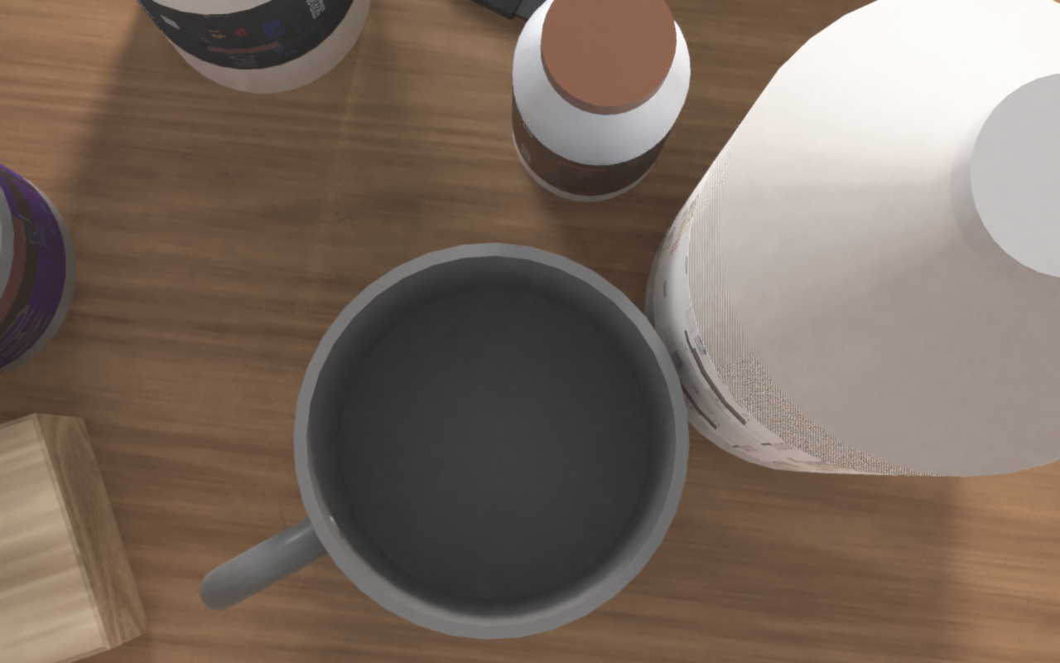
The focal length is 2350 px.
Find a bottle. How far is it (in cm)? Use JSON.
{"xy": [596, 94], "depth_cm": 51.8}
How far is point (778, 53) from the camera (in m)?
0.654
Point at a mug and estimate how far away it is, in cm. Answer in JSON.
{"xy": [481, 446], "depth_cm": 64.3}
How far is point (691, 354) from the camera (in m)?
0.527
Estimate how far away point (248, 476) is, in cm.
64.6
